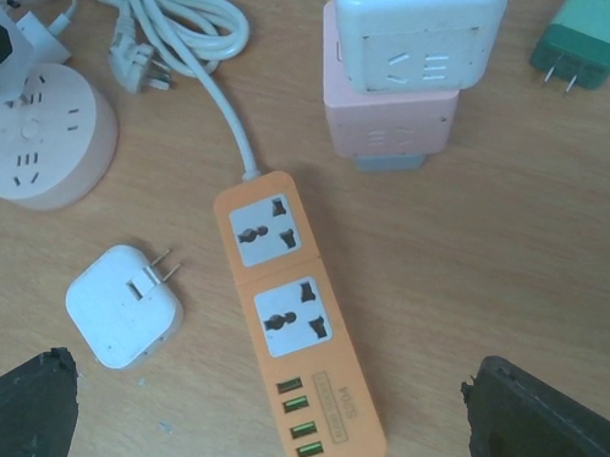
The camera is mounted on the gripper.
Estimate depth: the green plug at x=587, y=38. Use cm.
Estimated at 26.7 centimeters.

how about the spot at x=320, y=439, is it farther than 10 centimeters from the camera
Yep

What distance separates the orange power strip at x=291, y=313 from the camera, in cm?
The camera is 25.1 centimeters from the orange power strip at x=291, y=313.

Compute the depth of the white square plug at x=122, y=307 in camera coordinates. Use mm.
About 280 millimeters.

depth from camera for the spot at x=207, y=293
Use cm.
Roughly 29.1 centimeters from the viewpoint.

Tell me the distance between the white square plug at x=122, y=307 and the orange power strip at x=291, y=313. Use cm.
That's roughly 10.5 centimeters.

